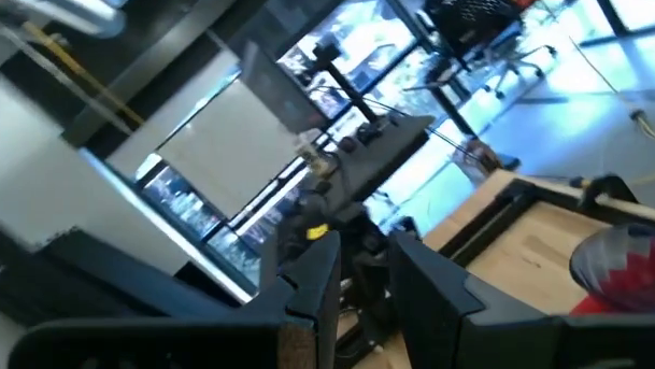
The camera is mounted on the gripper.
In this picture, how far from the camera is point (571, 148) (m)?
Around 2.150 metres.
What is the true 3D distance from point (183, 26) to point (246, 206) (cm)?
Around 164.8 centimetres, point to point.
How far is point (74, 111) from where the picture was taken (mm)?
About 3003 millimetres from the camera.
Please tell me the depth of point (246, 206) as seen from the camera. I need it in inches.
Depth: 128.1 inches.
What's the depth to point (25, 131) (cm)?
That's 281.8 centimetres.
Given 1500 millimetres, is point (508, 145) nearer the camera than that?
no
